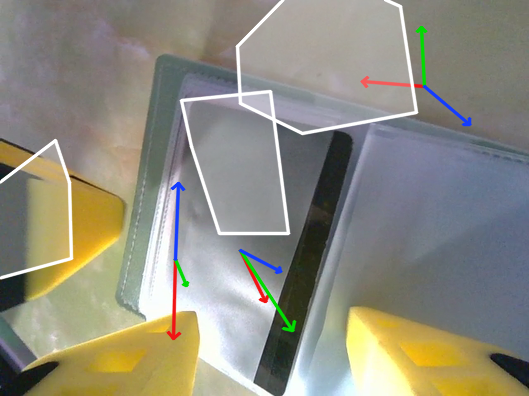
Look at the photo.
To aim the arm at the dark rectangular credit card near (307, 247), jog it 1.1 centimeters to the right and 1.7 centimeters up.
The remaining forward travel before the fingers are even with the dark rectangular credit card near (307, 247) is 1.5 centimeters.
